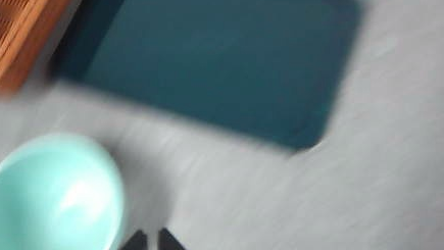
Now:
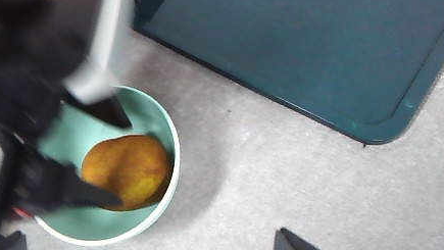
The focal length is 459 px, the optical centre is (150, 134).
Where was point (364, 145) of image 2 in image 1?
[291, 154]
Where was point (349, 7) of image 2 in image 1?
[256, 34]
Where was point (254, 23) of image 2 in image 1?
[176, 62]
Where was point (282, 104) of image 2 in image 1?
[213, 129]
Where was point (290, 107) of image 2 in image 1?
[220, 131]
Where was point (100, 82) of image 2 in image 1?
moved
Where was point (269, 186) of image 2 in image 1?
[214, 208]
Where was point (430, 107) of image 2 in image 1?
[341, 110]
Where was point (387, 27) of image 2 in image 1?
[291, 45]
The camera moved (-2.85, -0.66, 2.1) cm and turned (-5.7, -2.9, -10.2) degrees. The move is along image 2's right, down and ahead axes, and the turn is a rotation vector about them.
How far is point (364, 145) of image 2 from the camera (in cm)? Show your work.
In image 1: (291, 154)
Lens distortion: small
Corrected for the turn = (291, 154) rotated by (5.7, 2.9, 10.2) degrees = (315, 136)
Disparity in x = 315 - 364 = -49 px
Pixels from centre = 315 - 150 = 165 px
Depth = (focal length · move right - pixels from centre · move ahead) / disparity = (459 · (-2.85) - 165 · 2.1) / (-49) = (-1308.15 - 346.5) / (-49) = -1654.65 / (-49) = 33.8 cm
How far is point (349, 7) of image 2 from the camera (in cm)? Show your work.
In image 1: (256, 34)
Lens distortion: small
Corrected for the turn = (256, 34) rotated by (5.7, 2.9, 10.2) degrees = (305, 7)
Disparity in x = 305 - 349 = -44 px
Pixels from centre = 305 - 150 = 155 px
Depth = (focal length · move right - pixels from centre · move ahead) / disparity = (459 · (-2.85) - 155 · 2.1) / (-44) = (-1308.15 - 325.5) / (-44) = -1633.65 / (-44) = 37.1 cm
